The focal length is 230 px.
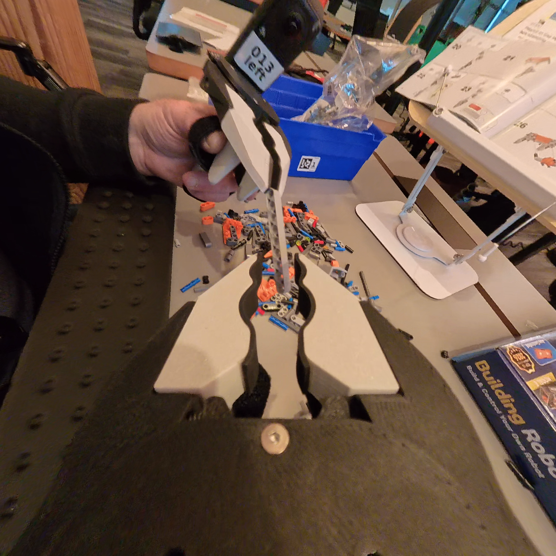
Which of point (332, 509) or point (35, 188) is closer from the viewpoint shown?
point (332, 509)

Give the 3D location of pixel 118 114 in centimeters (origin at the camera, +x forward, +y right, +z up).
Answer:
(23.4, -16.0, 16.4)

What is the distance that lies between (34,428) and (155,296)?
116 mm

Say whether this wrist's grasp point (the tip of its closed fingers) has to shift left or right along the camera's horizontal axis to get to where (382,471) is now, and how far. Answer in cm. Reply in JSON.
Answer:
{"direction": "right", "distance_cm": 2.0}

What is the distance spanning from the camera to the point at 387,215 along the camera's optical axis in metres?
0.472

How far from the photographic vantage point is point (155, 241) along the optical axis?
0.262 m

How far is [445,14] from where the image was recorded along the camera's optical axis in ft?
2.495

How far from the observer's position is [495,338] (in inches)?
13.97

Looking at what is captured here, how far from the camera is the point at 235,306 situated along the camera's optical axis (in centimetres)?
9.1

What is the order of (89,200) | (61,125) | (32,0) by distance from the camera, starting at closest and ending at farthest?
(61,125)
(89,200)
(32,0)

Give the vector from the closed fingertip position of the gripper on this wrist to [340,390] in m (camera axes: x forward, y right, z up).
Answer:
(-0.088, 0.017, -0.046)

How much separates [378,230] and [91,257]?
0.425 m

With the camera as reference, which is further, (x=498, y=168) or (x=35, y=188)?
(x=498, y=168)

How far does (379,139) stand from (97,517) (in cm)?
56.5

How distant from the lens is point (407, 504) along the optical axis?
0.135 feet

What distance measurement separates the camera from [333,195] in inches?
18.34

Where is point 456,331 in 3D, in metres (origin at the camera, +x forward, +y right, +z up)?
(0.340, 0.260, -0.078)

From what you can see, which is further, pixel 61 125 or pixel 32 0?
pixel 32 0

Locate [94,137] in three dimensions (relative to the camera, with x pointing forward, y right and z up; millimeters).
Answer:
(239, -188, 144)

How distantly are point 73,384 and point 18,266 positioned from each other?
145 millimetres

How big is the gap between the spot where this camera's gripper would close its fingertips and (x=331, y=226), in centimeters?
28.1

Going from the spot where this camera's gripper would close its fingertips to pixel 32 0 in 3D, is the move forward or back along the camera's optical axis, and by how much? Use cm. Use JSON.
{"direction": "forward", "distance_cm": 23.8}

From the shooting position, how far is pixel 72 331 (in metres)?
0.189

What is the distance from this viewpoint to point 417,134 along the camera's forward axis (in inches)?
100.28

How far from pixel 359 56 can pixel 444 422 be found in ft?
1.372

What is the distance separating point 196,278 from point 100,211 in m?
0.129

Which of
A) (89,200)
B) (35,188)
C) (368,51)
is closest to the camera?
(35,188)
